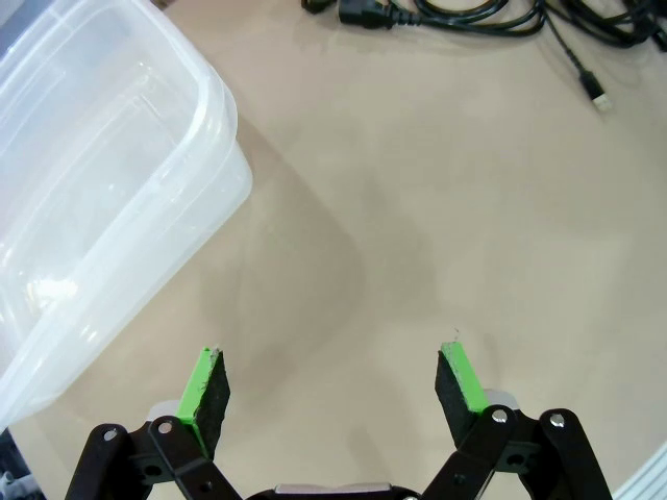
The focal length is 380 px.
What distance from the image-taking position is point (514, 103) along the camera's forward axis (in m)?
0.246

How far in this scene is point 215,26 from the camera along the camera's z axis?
28.5 cm

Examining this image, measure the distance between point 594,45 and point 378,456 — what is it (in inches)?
15.15

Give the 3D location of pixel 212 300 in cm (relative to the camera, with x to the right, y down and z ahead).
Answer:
(-8.5, 3.0, 25.7)

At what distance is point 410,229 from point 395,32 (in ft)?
0.532

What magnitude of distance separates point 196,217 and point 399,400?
17.0 centimetres

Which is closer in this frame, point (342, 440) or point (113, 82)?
point (342, 440)

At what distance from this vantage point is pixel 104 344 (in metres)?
0.250

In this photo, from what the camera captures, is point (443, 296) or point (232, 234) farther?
point (232, 234)

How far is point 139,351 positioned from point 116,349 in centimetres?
2.4

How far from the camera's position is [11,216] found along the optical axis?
0.882 feet

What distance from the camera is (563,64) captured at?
9.60 inches

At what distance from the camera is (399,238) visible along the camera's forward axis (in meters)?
0.246

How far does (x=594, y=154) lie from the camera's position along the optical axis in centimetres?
23.4

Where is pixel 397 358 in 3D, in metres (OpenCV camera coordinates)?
(0.043, 0.066, 0.238)

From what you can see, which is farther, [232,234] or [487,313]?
[232,234]

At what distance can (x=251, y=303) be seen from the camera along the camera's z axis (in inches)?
9.98
